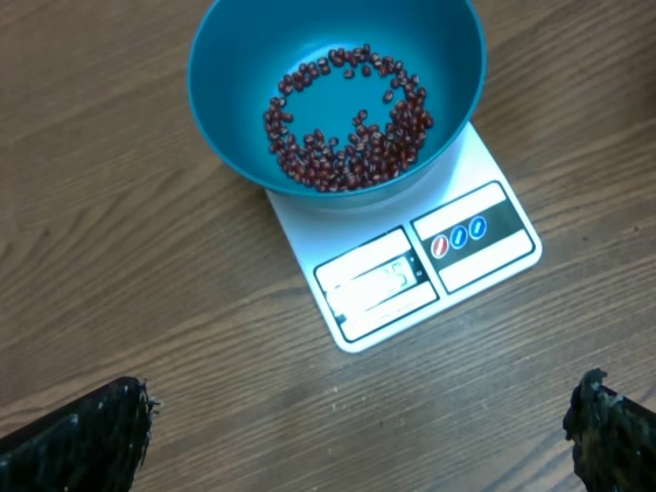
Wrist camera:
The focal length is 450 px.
What's the depth of the point at (x=92, y=249) in this frame?
352 mm
Can you tell me which is farther away, the point at (x=619, y=256) or the point at (x=151, y=110)?
The point at (x=151, y=110)
So how far is the point at (x=619, y=256) from the point at (x=366, y=149)?
189 mm
Which of the two, the point at (x=366, y=149) or the point at (x=156, y=179), is further from the camera?
The point at (x=156, y=179)
Which lies at a shorter distance from the camera: the point at (x=479, y=470) or the point at (x=125, y=324)?
The point at (x=479, y=470)
What is the distance between the point at (x=125, y=324) and the point at (x=151, y=110), measured point to point?
177 mm
